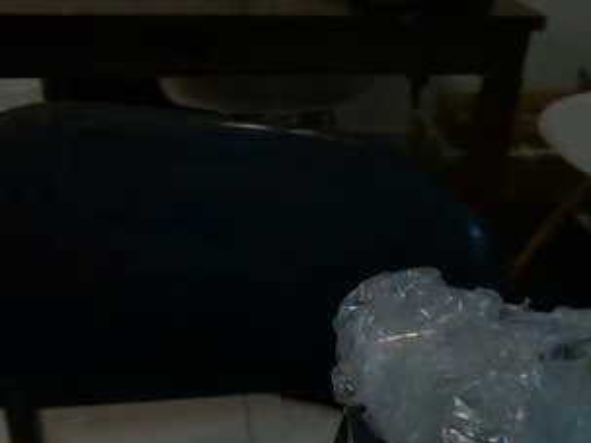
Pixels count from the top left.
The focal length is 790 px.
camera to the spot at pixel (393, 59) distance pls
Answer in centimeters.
91.7 cm
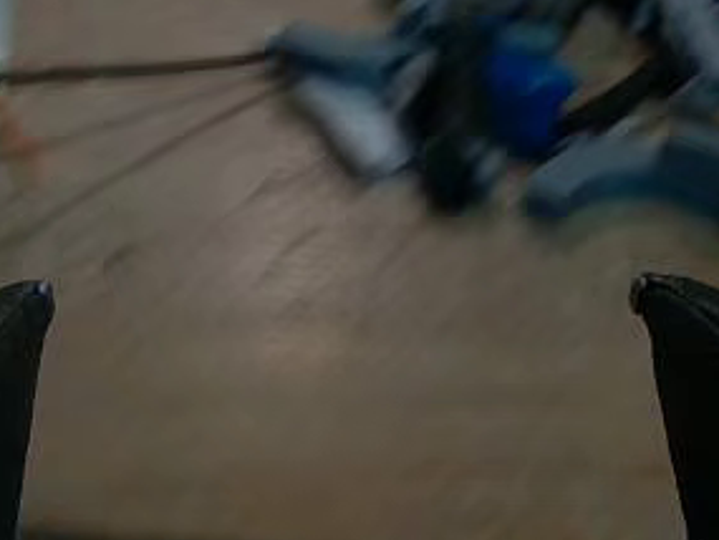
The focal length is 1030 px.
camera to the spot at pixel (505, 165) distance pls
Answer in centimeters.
27.7 cm
